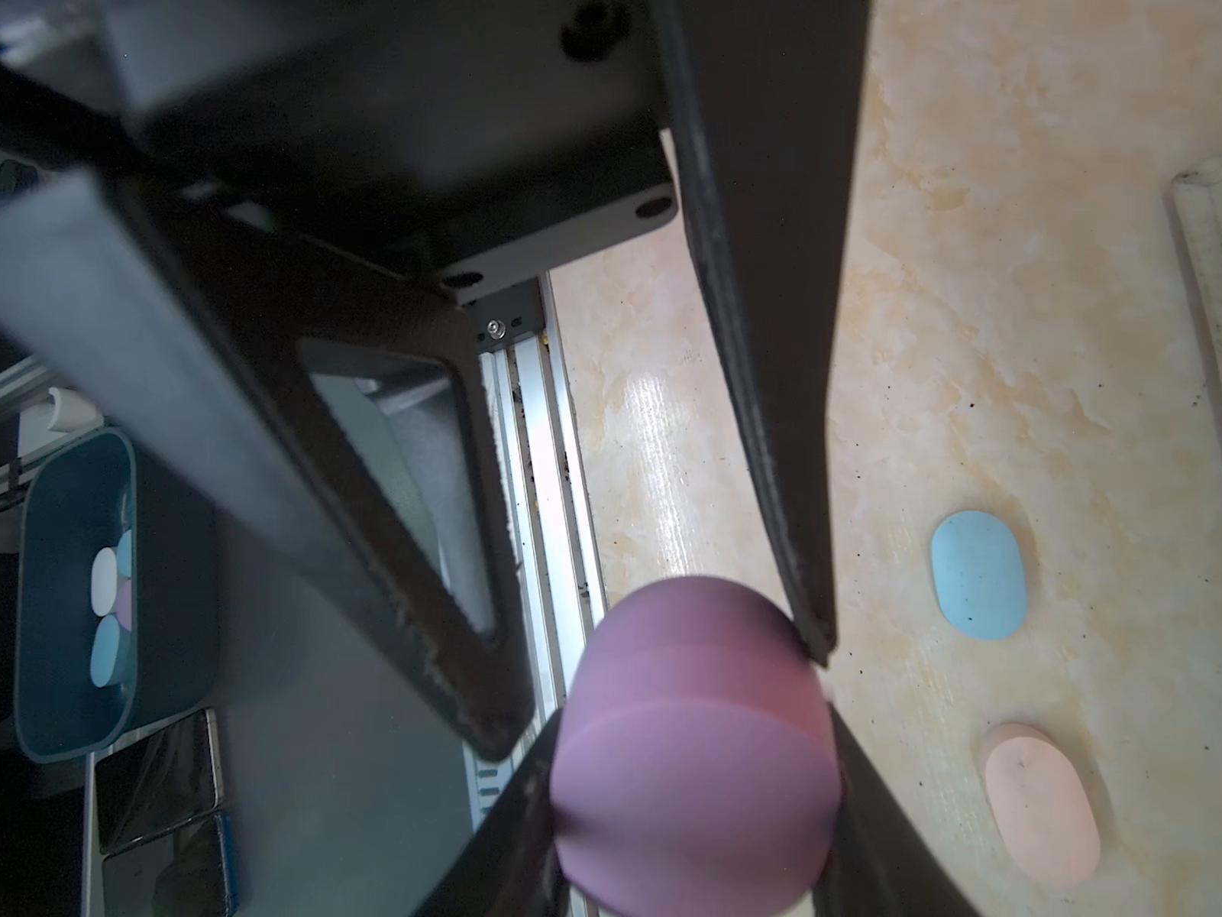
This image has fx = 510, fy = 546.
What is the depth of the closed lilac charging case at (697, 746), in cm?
7.2
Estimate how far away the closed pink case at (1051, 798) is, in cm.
22.3
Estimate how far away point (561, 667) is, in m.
0.35
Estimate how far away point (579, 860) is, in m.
0.07
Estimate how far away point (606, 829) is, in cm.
7.3
